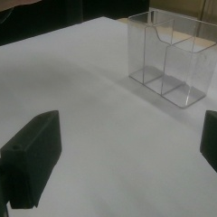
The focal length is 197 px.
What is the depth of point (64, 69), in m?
0.39
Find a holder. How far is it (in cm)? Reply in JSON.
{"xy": [175, 56], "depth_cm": 25.0}
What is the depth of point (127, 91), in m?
0.32
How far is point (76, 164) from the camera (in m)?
0.22
